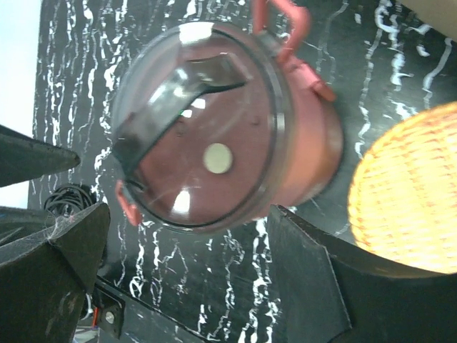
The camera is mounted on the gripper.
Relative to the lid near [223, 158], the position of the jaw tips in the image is lower.
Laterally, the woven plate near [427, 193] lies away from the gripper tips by 207 mm right.
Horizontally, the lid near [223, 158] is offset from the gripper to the right.
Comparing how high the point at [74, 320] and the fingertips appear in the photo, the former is lower.
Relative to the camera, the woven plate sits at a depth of 269 mm.
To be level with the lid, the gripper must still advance 54 mm.
